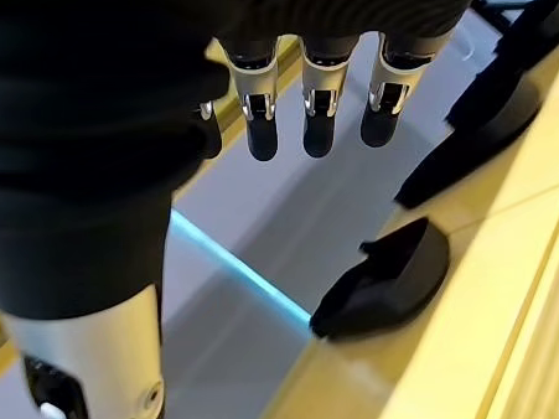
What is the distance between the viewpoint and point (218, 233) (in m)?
0.945

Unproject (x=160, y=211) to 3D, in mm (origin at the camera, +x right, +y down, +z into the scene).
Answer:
(-19, 0, 64)

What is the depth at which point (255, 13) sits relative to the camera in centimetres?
7.6

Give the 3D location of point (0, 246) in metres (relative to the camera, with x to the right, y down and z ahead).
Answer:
(-0.039, 0.005, 0.057)

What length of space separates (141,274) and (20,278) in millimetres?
17

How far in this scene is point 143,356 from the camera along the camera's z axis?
76mm

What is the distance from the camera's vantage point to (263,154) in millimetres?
201

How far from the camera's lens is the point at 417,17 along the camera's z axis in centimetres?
8.3

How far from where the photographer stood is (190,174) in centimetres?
6.4

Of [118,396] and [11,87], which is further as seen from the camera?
[118,396]

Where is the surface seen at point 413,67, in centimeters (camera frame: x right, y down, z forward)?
(4.9, -5.2, 14.3)

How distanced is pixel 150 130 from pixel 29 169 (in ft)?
0.054

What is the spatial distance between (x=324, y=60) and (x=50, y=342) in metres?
0.135

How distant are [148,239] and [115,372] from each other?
1.11 inches

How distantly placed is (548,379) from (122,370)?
0.847ft

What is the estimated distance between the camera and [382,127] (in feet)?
0.588

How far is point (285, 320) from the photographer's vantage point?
2.919ft

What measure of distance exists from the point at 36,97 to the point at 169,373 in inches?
34.19

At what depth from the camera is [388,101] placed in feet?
0.540
